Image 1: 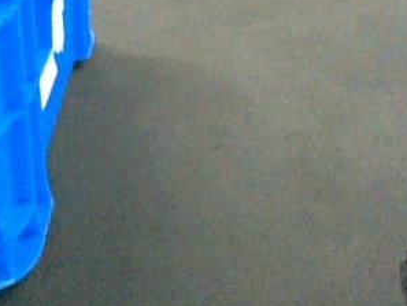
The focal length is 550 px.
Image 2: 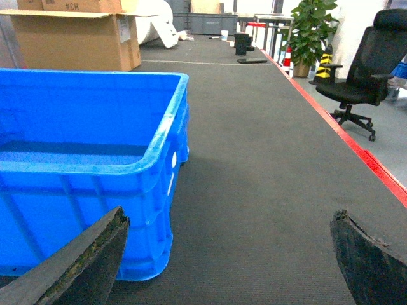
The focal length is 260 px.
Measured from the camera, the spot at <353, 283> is 0.088 m away.
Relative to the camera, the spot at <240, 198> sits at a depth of 0.447 m.
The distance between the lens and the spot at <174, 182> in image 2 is 0.437 m.
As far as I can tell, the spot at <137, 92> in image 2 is 0.499 m from the camera.
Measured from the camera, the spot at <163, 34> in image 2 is 1.829 m away.
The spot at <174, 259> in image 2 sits 0.337 m from the camera.
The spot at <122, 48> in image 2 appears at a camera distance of 1.131 m.
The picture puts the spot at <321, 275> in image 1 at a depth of 0.303 m.
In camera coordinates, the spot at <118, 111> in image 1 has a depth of 0.423 m.
